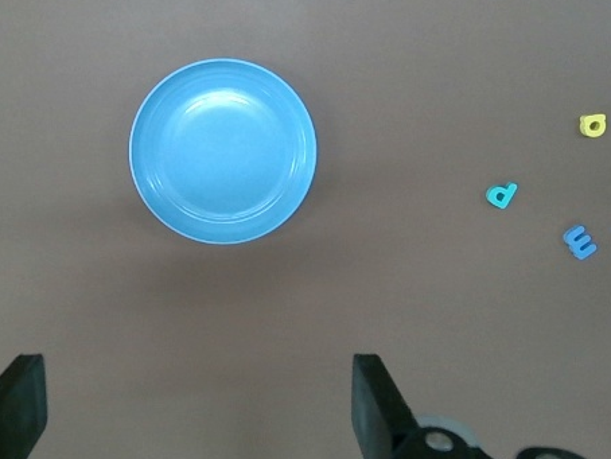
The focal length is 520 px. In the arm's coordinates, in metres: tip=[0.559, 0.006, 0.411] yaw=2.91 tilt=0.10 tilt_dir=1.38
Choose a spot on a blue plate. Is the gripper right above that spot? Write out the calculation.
Blue plate: at (221, 135)
Going straight down, the gripper lands at: (221, 154)
Offset right in the image ≈ 0.000 m
Offset up in the image ≈ 0.022 m
Image right, in the arm's axes = (cos(yaw), sin(yaw)) = (cos(2.91), sin(2.91)) = (-0.973, 0.230)
Image up, in the arm's axes = (-sin(yaw), cos(yaw)) = (-0.230, -0.973)
Move = offset right * image right + offset up * image up = 0.000 * (-0.973, 0.230) + 0.022 * (-0.230, -0.973) = (-0.005, -0.021) m
Goal = tip + move = (0.559, 0.006) + (-0.005, -0.021) = (0.554, -0.015) m
Length of the move = sqrt((-0.005)^2 + (-0.021)^2) = 0.022 m
Lined up (within 0.02 m)? 0.022 >= 0.02, so no
